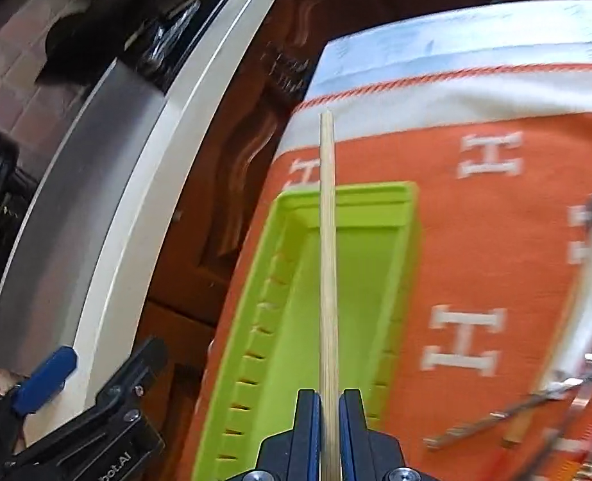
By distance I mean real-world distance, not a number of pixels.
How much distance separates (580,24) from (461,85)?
0.170 m

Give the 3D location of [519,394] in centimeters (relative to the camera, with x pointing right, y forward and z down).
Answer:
(13.1, 19.0, 8.6)

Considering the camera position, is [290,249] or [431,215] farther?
[290,249]

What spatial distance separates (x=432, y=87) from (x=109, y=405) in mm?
361

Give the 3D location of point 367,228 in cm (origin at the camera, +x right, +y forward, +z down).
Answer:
(5.6, 30.8, -1.0)

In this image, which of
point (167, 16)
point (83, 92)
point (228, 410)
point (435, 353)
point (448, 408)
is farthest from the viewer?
point (83, 92)

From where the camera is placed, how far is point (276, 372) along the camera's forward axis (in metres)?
0.294

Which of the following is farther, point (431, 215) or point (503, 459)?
point (431, 215)

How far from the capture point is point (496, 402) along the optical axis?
0.644ft

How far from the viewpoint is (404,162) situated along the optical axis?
0.321m

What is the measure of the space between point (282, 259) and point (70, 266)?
8.23 inches

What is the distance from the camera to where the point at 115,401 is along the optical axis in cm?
14.2

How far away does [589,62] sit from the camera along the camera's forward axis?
25.9cm

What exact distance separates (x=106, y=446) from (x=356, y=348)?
0.185 m

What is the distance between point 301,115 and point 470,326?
0.997 feet

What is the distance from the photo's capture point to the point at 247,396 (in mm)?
278

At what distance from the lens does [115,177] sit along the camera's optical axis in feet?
1.279

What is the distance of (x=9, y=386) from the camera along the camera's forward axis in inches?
14.29

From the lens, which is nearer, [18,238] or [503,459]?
[503,459]

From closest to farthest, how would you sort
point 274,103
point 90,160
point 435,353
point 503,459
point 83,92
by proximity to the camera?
point 503,459 → point 435,353 → point 90,160 → point 274,103 → point 83,92

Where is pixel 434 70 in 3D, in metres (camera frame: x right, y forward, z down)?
(0.134, 0.357, -0.177)

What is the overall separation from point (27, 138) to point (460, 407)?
0.942 m

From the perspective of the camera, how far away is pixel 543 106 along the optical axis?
0.265 m
